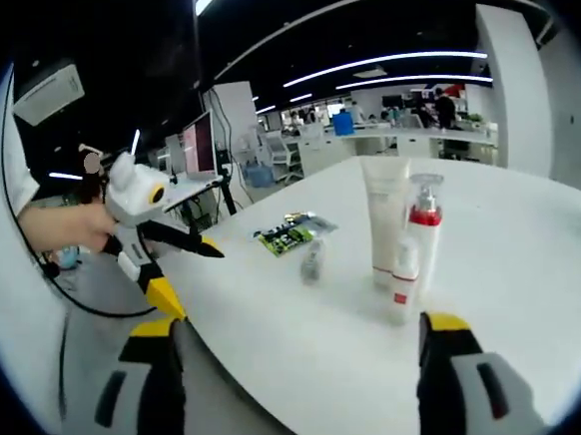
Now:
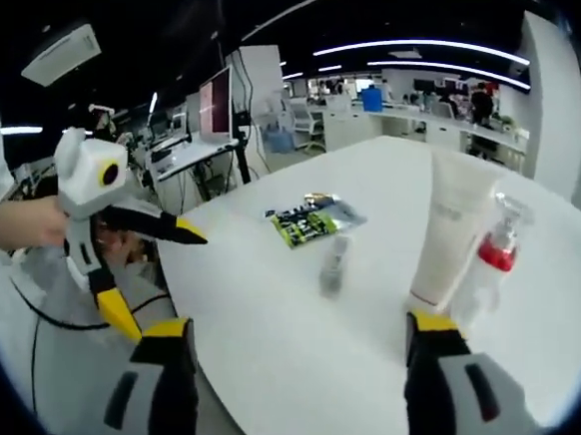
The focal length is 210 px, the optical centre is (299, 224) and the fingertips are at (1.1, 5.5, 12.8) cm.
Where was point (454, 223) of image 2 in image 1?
[384, 203]
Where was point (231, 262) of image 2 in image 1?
[228, 274]
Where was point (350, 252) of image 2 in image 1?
[323, 250]
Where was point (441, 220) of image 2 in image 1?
[374, 204]
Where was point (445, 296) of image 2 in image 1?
[398, 264]
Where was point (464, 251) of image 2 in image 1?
[399, 223]
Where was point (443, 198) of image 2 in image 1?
[372, 187]
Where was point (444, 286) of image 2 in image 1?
[394, 255]
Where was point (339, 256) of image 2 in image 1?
[314, 253]
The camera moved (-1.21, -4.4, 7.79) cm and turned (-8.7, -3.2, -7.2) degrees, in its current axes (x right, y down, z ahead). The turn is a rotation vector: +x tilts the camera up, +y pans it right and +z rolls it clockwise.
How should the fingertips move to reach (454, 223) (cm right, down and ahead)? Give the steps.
In image 1: (384, 203)
Lens distortion: too large to triangulate
Depth ≈ 14.0 cm
Right of the camera ≈ 13.0 cm
Down from the camera ≈ -0.1 cm
Offset = (right, down, depth) - fingertips = (13.0, -0.1, 14.0) - (1.1, 5.5, 12.8) = (11.9, -5.6, 1.2) cm
Between the fingers? no
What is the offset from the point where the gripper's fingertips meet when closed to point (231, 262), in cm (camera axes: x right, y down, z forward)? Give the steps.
In image 1: (228, 274)
Lens distortion: small
With the camera's turn undone = (228, 274) rotated by (8.7, 3.2, 7.2) degrees = (239, 233)
Shift in y = 233 - 262 = -29 px
Pixels from centre = 233 - 224 = 9 px
Depth = (focal length * move down - pixels from centre * move ahead) / shift = (210 * (-4.4) - 9 * 7.79) / (-29) = (-924 - 70.11) / (-29) = -994.11 / (-29) = 34.3 cm
Right of the camera ≈ -11.8 cm
Down from the camera ≈ 6.5 cm
Offset = (right, down, depth) - fingertips = (-11.8, 6.5, 34.3) - (1.1, 5.5, 12.8) = (-12.9, 1.0, 21.5) cm
Between the fingers? no
